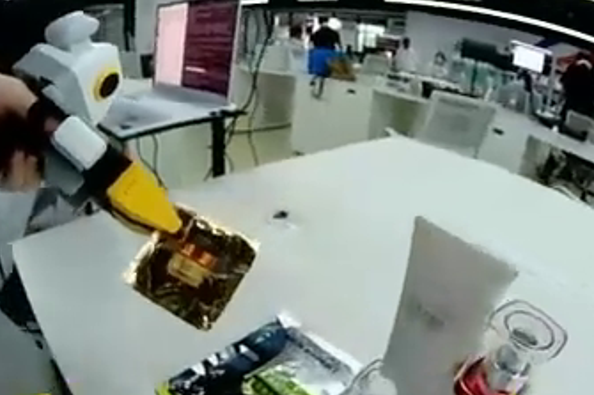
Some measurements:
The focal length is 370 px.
A grasp on the gold sachet requires a jaw opening of about 2.5 inches.
The gold sachet is at a depth of 8.8 inches.
